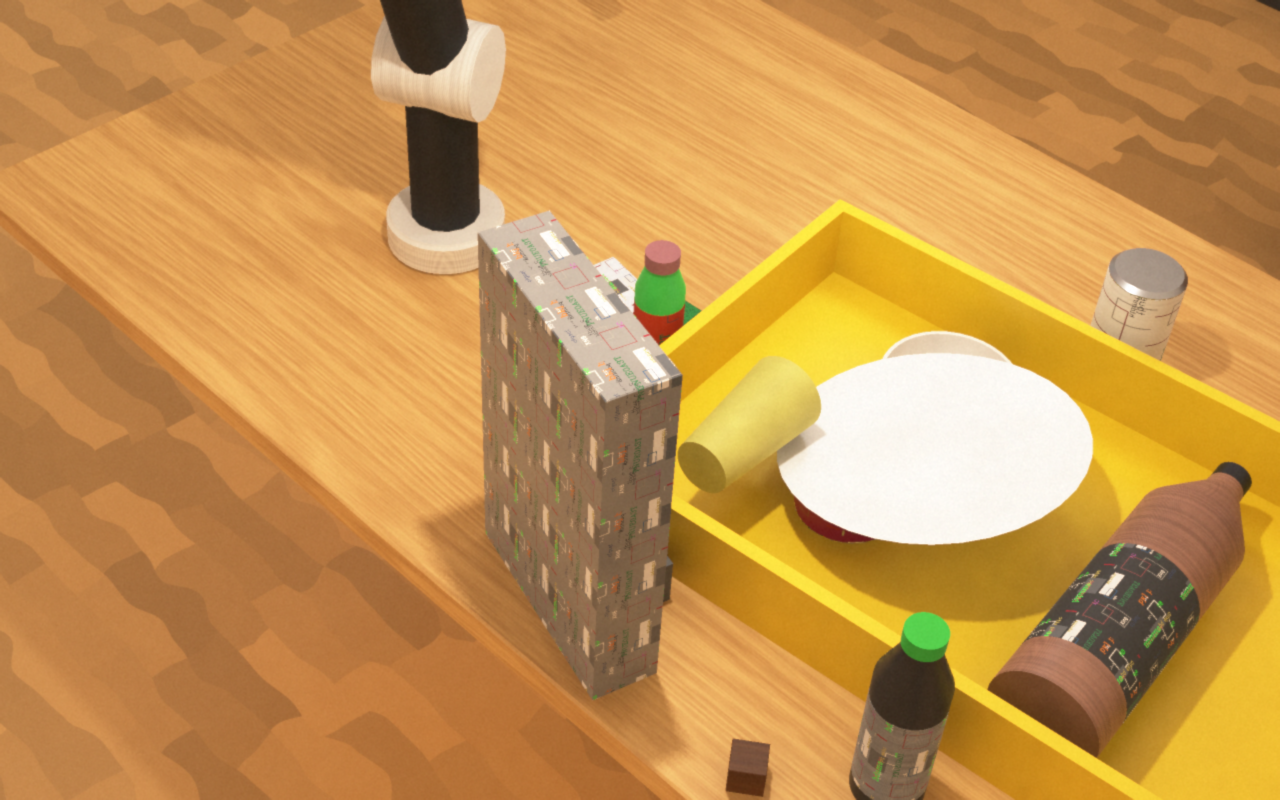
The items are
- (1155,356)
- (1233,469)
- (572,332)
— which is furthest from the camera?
(1155,356)

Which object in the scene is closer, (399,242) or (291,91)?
(399,242)

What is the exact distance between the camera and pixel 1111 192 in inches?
68.07

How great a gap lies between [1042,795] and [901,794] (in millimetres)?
100

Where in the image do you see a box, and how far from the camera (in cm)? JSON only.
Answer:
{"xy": [576, 449], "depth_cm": 111.9}

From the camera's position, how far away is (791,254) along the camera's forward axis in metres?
1.520

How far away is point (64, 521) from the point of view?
85.92 inches

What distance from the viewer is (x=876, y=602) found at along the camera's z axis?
4.378 ft

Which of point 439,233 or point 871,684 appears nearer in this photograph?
point 871,684

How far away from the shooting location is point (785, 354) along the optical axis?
5.025ft

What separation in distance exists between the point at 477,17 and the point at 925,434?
794 mm

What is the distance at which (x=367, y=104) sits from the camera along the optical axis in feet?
5.836

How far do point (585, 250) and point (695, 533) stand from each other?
421mm

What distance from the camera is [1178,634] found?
124.9cm

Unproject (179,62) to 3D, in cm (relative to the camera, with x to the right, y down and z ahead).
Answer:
(-77.8, -57.0, 291.8)

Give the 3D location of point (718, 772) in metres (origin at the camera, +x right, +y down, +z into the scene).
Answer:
(0.056, 0.264, 1.221)

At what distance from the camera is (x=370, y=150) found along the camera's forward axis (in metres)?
1.723

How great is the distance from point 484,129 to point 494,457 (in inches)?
22.54

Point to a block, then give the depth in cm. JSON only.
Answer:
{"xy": [747, 767], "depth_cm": 119.4}
